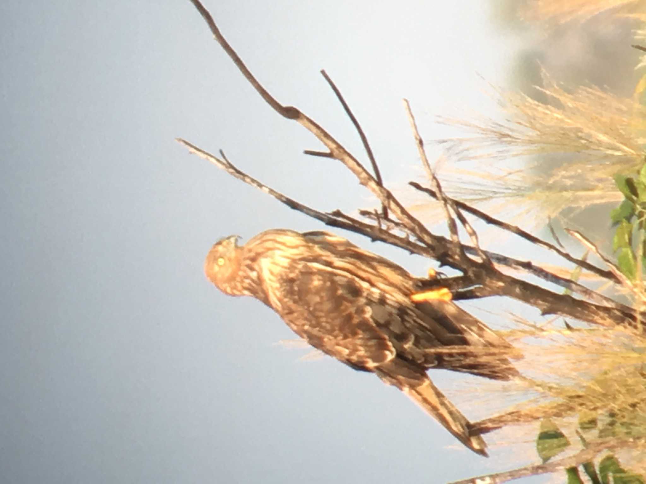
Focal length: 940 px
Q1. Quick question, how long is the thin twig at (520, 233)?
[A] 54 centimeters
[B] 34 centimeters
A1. B

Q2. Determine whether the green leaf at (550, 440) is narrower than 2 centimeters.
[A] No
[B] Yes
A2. A

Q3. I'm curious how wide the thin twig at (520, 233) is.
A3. 1 centimeter

